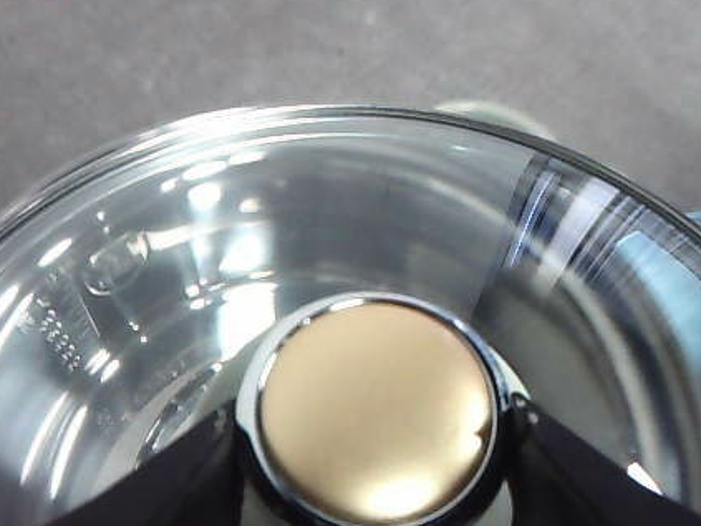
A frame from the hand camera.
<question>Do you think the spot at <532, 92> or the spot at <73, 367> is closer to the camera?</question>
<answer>The spot at <73, 367>.</answer>
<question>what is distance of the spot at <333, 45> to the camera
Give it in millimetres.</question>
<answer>Approx. 493 mm.</answer>
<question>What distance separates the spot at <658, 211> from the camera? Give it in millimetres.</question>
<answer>Approx. 179 mm.</answer>
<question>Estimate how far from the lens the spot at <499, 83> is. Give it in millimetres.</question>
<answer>Approx. 485 mm.</answer>
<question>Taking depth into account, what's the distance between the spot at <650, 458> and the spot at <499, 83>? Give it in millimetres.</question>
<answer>Approx. 339 mm.</answer>
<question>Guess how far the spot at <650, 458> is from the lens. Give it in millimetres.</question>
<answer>Approx. 190 mm.</answer>
